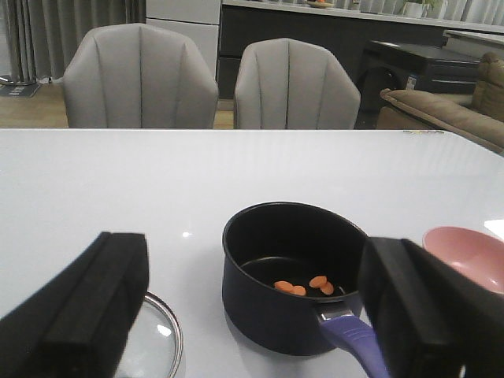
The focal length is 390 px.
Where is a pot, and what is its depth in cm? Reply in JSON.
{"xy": [291, 242], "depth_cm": 51.1}
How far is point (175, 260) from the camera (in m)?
0.503
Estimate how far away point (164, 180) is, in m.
0.697
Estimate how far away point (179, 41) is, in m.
1.330
